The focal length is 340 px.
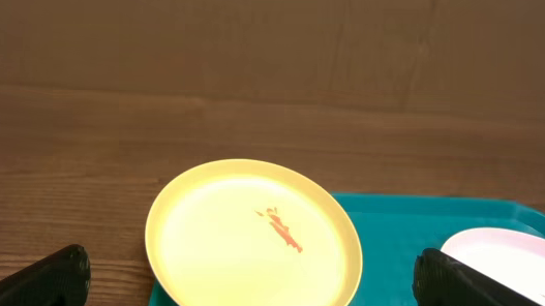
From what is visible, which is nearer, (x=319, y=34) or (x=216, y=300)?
(x=216, y=300)

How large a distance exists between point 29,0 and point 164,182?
0.404 meters

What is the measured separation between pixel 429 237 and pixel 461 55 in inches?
15.80

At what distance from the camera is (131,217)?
334 mm

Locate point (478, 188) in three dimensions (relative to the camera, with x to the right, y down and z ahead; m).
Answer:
(0.268, 0.046, 0.453)

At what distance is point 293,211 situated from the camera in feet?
1.114

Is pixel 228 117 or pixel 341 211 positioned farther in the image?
pixel 228 117

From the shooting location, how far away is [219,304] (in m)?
0.251

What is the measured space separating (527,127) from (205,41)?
0.618 m

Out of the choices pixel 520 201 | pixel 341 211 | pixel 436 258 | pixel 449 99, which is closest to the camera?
pixel 436 258

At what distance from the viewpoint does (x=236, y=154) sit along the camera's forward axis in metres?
0.456

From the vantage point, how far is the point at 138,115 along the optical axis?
0.520 metres

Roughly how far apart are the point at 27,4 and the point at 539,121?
95.3 centimetres

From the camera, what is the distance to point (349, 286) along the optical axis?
274mm

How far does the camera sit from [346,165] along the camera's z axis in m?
0.466

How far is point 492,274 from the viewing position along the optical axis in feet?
1.052

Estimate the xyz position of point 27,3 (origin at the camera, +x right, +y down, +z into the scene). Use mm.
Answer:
(-396, -242, 509)

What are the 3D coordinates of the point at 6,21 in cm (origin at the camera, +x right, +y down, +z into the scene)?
(-44.0, -21.8, 51.9)

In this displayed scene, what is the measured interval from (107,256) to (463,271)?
0.292 metres

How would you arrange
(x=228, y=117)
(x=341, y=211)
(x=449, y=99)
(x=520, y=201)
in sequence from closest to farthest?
(x=341, y=211)
(x=520, y=201)
(x=228, y=117)
(x=449, y=99)

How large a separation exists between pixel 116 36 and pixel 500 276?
0.608 meters

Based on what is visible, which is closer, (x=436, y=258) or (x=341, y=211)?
(x=436, y=258)

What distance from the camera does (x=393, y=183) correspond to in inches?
17.38
